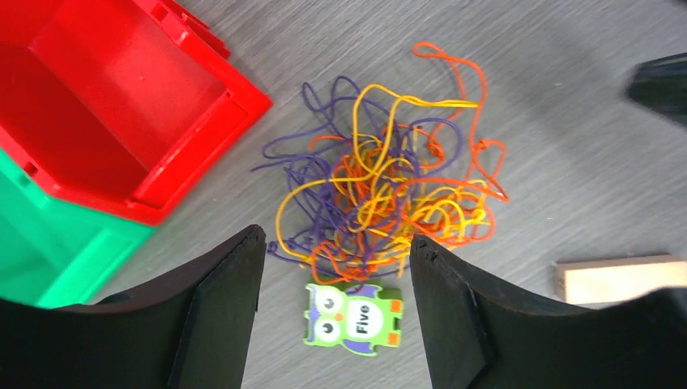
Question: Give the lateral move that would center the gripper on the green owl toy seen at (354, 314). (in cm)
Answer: Right 1.1 centimeters.

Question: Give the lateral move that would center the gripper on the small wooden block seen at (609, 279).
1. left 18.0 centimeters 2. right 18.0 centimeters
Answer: 2.

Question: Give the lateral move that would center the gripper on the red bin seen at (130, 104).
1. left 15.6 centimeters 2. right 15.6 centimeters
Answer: 1.

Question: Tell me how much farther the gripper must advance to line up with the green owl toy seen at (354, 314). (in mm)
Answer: 13 millimeters.

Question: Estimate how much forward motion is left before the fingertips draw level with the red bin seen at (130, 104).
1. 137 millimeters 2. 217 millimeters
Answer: 1.

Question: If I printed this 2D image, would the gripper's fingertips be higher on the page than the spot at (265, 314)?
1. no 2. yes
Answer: 2.

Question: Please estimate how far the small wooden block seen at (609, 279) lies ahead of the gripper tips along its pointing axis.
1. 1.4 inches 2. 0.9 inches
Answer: 2.

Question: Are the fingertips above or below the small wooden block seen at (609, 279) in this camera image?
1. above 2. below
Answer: 1.

